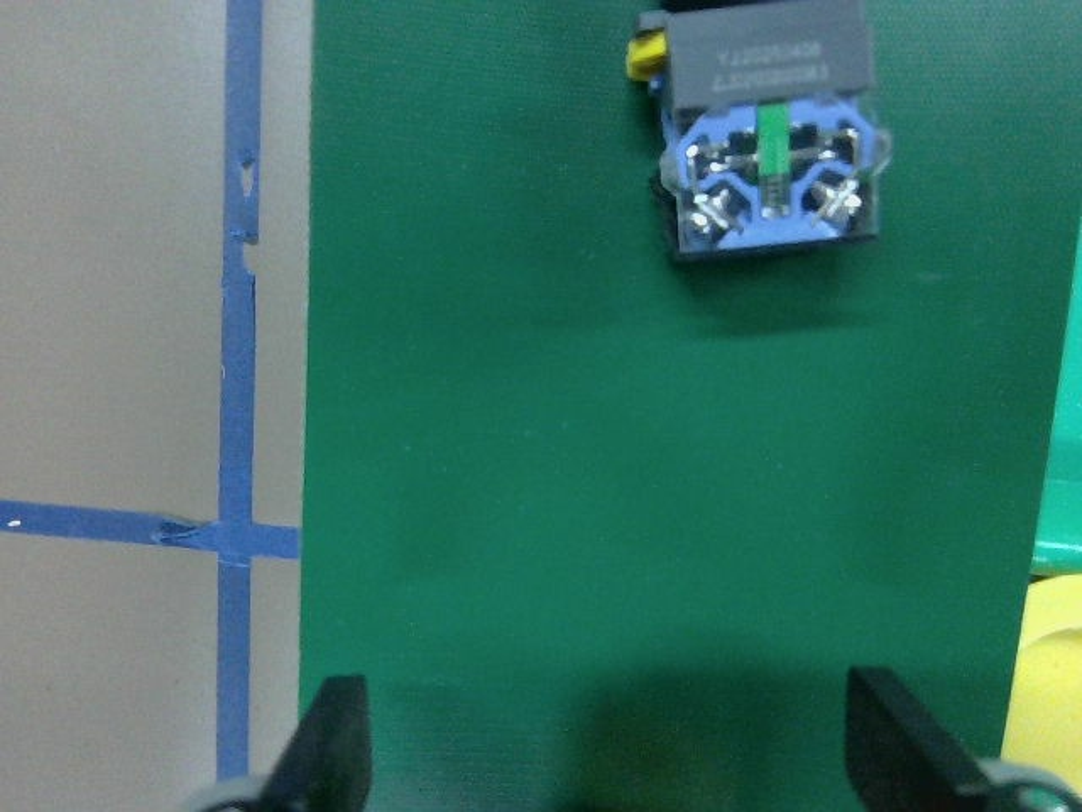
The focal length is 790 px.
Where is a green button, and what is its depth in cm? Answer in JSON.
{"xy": [768, 151], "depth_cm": 13.0}
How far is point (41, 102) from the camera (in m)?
0.221
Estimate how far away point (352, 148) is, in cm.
14.9
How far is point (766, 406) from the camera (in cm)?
15.5
